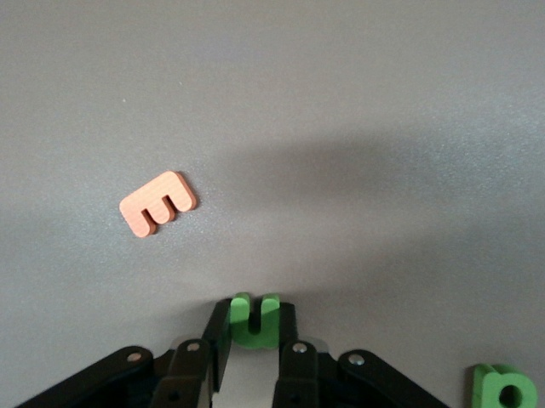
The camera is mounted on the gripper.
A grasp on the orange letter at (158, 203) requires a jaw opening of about 2.0 cm.
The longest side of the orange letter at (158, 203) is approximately 3.4 cm.
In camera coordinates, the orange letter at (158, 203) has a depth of 15.2 cm.
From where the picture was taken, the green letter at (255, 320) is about 15.9 cm away.
